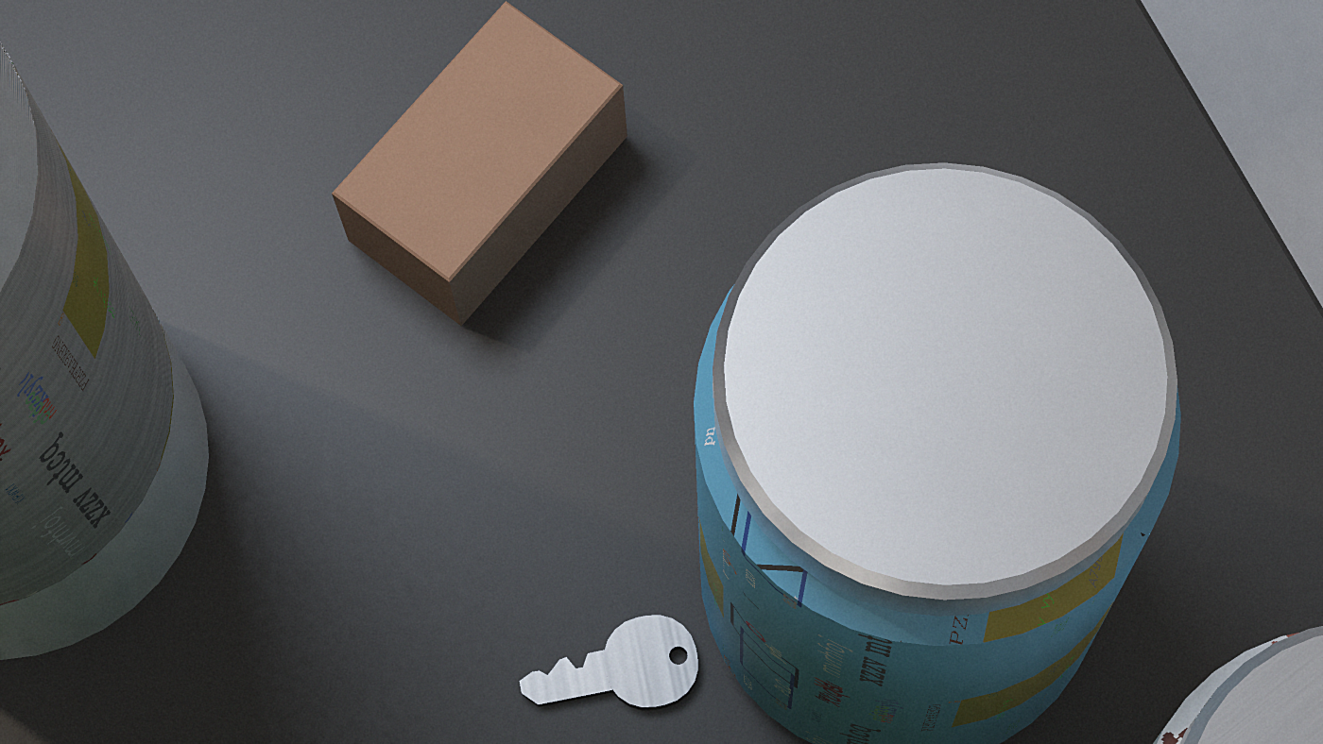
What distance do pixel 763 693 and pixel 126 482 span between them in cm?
13.6

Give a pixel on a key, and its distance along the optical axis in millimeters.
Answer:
(625, 668), 570 millimeters

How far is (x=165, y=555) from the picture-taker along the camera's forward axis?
57.7cm

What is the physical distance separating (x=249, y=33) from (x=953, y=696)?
0.794ft

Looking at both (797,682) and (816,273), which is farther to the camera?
(797,682)

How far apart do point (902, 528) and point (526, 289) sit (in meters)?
0.178

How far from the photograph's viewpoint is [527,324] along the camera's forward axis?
60.0 centimetres

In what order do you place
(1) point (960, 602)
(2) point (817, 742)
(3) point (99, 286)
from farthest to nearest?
(2) point (817, 742)
(3) point (99, 286)
(1) point (960, 602)

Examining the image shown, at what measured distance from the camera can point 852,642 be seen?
18.46 inches

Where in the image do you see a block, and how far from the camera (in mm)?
(482,162), 583 mm

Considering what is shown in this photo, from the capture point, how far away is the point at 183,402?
56.6cm

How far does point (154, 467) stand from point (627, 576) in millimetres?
105

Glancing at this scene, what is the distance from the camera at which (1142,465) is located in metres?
0.448

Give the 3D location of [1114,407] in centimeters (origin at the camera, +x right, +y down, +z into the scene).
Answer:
(7.6, 0.6, 45.2)

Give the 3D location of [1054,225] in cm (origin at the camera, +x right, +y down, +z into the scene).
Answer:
(6.8, -2.5, 46.3)

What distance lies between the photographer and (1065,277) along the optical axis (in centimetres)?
46.0

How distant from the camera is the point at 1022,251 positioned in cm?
46.2

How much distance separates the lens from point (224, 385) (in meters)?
0.597

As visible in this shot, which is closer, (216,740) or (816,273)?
(816,273)
